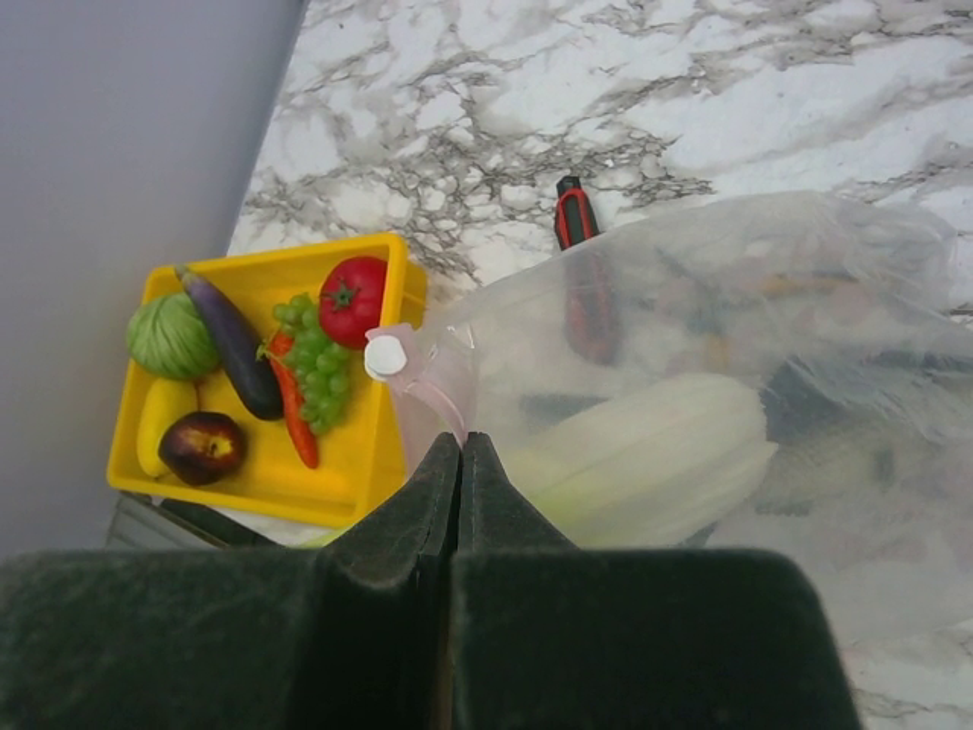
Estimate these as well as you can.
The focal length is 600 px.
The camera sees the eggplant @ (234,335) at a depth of 0.593 m.
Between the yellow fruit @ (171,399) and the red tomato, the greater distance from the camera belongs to the yellow fruit.
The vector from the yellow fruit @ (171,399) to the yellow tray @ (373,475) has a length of 0.313 m.
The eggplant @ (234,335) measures 0.040 m across.
